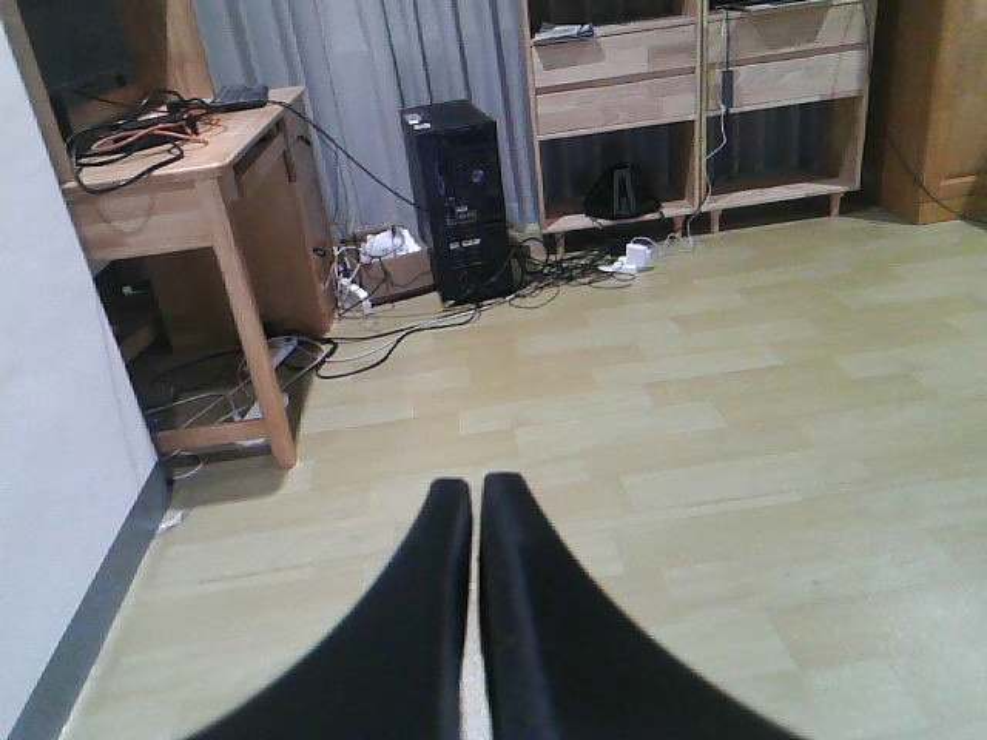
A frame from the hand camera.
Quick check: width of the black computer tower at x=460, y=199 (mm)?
267 millimeters

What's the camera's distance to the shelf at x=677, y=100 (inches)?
103.9 inches

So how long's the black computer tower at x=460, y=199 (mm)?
699 millimeters

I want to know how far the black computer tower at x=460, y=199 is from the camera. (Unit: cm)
243.0 centimeters

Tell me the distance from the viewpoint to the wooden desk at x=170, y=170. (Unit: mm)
1543 millimeters

